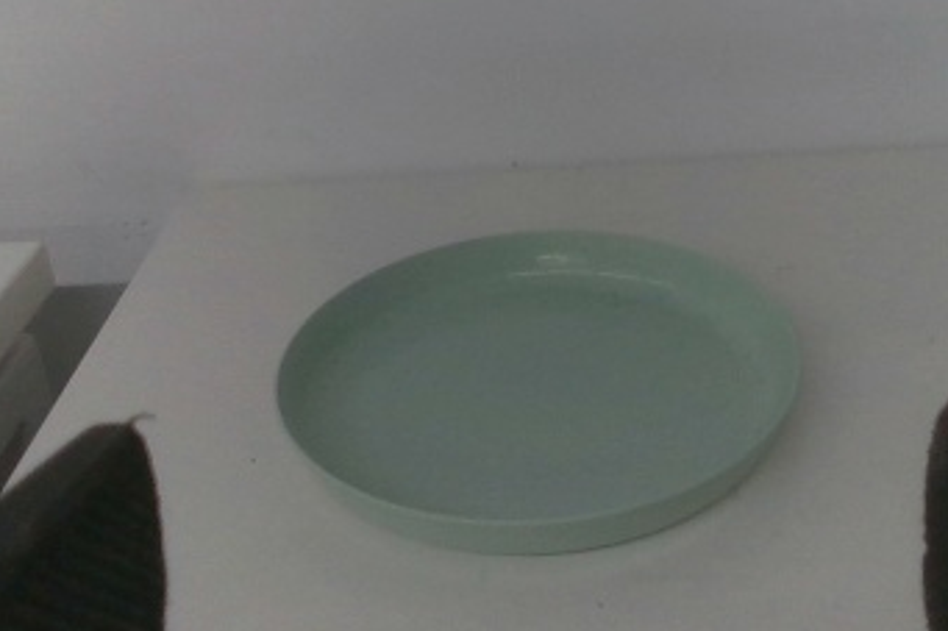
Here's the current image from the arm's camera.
> How far is the green bowl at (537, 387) from my fingertips? Give it in inches.
13.4
